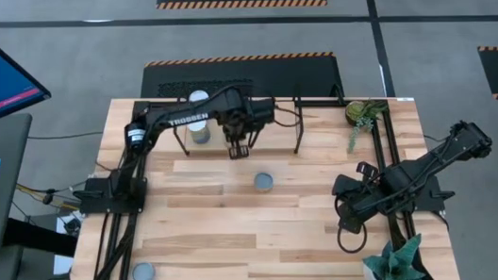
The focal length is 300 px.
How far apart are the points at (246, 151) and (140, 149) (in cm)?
28.9
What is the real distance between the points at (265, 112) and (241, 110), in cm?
8.1
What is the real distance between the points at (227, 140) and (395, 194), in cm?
48.6
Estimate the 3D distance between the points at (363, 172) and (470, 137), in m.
0.24
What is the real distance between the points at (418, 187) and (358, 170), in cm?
20.0
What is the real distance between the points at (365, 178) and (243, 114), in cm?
35.3
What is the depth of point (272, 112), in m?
0.78
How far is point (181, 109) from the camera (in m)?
0.70
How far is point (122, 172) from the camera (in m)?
0.84
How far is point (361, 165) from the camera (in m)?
0.78
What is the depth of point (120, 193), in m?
0.90
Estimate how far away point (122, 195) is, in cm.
91.8
